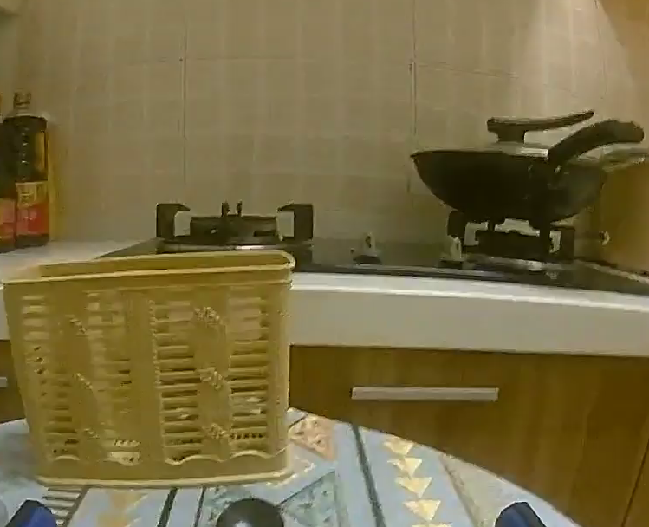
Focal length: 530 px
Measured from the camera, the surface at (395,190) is 1028 mm away.
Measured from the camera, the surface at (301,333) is 448 mm away.
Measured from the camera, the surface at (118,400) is 300 mm away.
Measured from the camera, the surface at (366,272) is 535 mm away.
